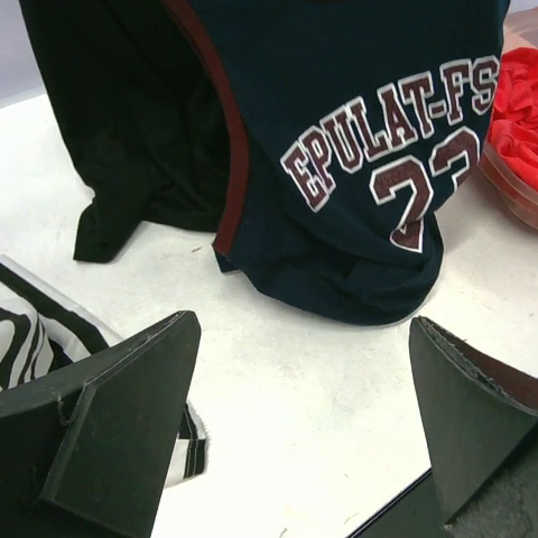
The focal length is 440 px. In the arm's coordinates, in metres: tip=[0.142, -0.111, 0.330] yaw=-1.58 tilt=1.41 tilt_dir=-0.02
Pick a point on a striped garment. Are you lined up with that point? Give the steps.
Striped garment: at (24, 331)
Spot straight below the gripper: (285, 454)
Error right in the image ≈ -0.201 m
Error up in the image ≈ 0.062 m
Image right, in the arm's axes = (cos(yaw), sin(yaw)) = (cos(-1.58), sin(-1.58)) = (-0.009, -1.000)
Image up, in the arm's axes = (-sin(yaw), cos(yaw)) = (1.000, -0.009)
Move = error right × image right + error up × image up = -0.201 × (-0.009, -1.000) + 0.062 × (1.000, -0.009) = (0.064, 0.200) m
Goal = tip + move = (0.142, -0.111) + (0.064, 0.200) = (0.206, 0.089) m
Length of the move = √(0.064² + 0.200²) = 0.210 m
Lined up (within 0.02 m)? 0.210 ≥ 0.02, so no
